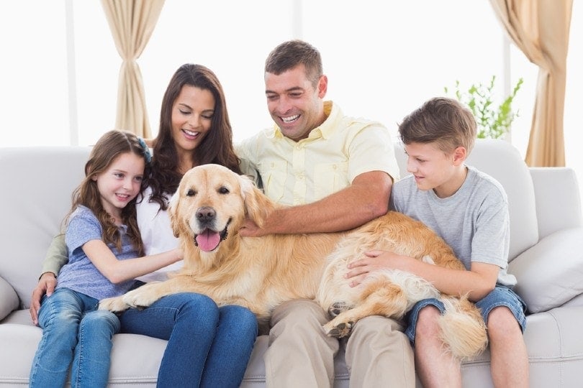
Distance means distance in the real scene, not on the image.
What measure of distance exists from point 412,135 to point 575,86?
4.04 metres

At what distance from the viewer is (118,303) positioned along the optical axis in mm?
2021

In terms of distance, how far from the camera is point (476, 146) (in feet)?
8.89

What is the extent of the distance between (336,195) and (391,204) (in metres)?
0.27

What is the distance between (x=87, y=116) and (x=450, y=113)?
3857mm

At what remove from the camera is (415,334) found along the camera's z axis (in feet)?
6.05

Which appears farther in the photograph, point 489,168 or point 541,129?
point 541,129

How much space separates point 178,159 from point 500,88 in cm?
372

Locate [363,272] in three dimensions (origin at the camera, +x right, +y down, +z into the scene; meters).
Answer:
(0.24, 0.26, 2.04)

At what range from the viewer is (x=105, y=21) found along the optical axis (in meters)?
5.09

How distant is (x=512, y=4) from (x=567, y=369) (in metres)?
3.90

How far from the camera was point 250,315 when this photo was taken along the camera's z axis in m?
1.91

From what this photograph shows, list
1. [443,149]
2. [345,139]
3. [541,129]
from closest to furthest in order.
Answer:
[443,149]
[345,139]
[541,129]

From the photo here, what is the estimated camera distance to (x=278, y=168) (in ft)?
8.21

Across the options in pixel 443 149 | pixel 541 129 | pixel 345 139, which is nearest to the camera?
pixel 443 149

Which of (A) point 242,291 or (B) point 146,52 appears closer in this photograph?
(A) point 242,291

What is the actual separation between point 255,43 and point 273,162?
293cm

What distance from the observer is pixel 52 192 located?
2.54 meters

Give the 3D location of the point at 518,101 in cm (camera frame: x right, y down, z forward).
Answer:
(203, -83, 544)

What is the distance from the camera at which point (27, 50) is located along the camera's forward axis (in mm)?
5020

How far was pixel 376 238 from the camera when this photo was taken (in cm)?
216

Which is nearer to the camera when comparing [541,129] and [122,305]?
[122,305]

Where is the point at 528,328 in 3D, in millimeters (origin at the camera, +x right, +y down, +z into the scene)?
(749, 426, 1920)
